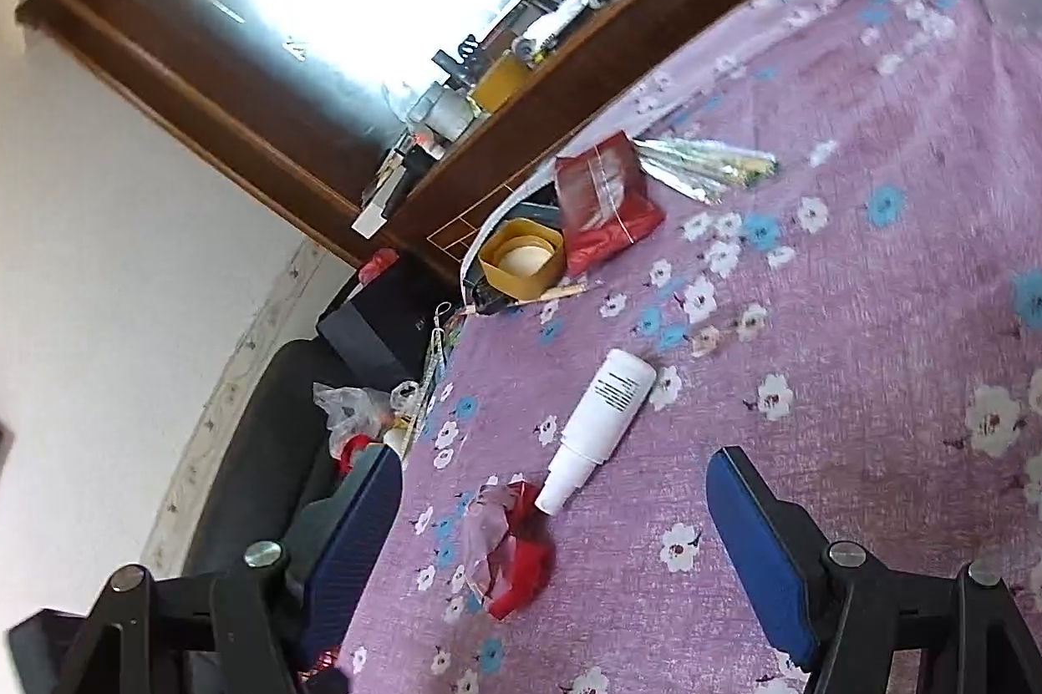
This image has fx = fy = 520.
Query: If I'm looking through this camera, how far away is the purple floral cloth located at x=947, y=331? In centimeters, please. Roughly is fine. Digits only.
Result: 16
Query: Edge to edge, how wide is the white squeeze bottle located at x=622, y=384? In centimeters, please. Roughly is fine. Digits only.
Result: 3
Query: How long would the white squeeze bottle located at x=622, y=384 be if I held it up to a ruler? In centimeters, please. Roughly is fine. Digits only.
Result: 10
